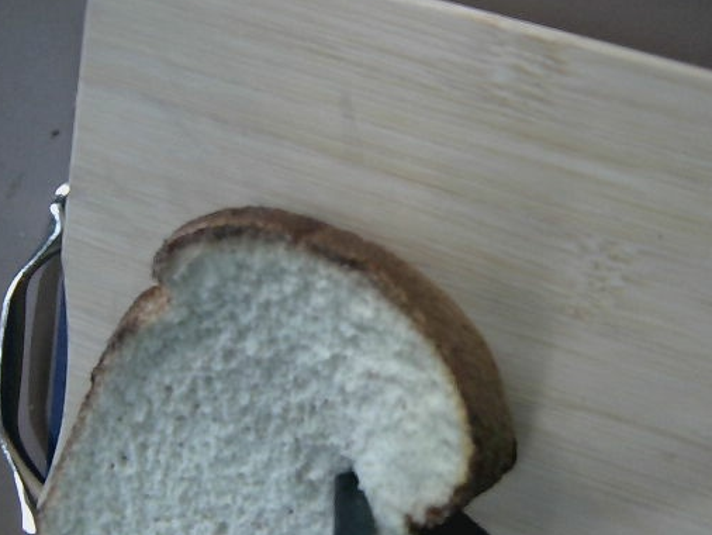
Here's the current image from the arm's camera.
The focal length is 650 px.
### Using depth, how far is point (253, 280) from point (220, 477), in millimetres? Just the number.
48

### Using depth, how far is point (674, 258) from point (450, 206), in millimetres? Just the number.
47

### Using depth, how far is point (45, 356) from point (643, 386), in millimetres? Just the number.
163

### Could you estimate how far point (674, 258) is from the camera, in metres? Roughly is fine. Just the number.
0.14

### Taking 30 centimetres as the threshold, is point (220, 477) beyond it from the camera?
No

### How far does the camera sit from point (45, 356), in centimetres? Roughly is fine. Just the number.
19

